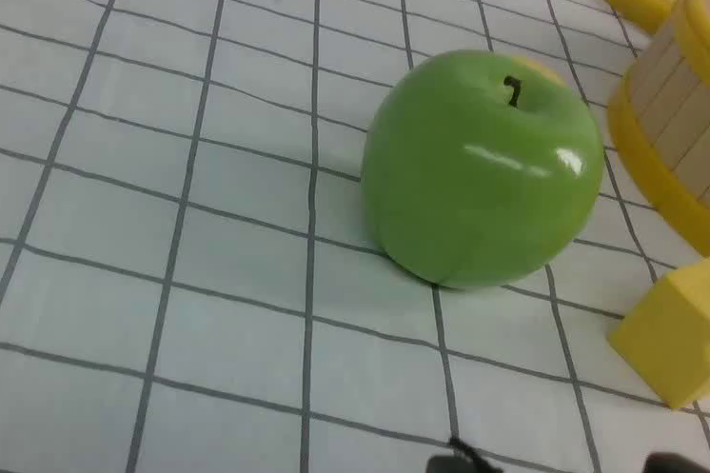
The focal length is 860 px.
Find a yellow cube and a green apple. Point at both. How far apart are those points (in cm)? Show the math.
Yellow cube: at (701, 325), depth ≈ 29.4 cm
Green apple: at (482, 163), depth ≈ 27.5 cm
Difference in the image plane ≈ 9.6 cm
Depth difference = 29.4 - 27.5 = 1.9 cm
Distance = √(difference in the image plane² + depth difference²) = √(9.6² + 1.9²) = 9.8 cm
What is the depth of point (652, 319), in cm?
30.8
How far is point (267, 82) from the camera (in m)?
0.382
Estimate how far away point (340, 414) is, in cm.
26.7
